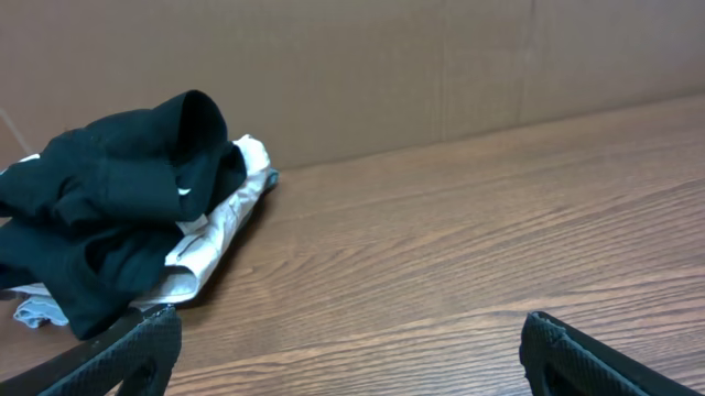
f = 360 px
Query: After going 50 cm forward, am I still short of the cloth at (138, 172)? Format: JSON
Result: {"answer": false}
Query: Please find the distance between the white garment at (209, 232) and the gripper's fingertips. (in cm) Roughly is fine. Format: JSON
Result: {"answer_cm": 29}
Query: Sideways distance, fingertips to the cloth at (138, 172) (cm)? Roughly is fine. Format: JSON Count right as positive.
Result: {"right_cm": -19}
